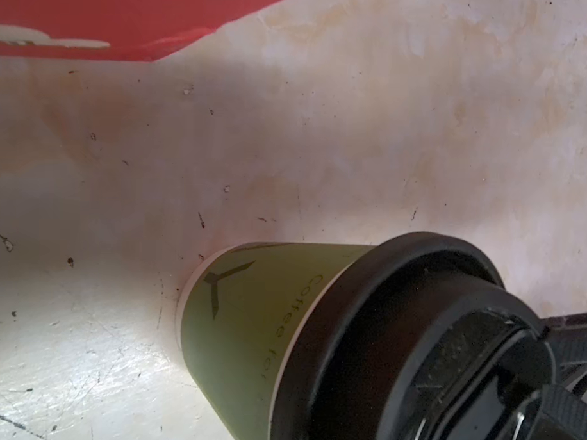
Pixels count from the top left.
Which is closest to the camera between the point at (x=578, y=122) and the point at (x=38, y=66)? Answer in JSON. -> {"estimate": "point at (x=38, y=66)"}
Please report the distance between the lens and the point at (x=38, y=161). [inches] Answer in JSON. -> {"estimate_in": 6.1}
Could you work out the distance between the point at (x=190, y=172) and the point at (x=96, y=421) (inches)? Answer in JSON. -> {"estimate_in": 3.9}
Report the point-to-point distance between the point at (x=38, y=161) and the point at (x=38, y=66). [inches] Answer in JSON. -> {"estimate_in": 1.1}
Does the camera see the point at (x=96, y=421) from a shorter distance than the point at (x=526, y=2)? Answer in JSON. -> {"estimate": true}
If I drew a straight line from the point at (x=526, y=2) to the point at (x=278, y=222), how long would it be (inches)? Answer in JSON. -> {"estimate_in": 10.1}
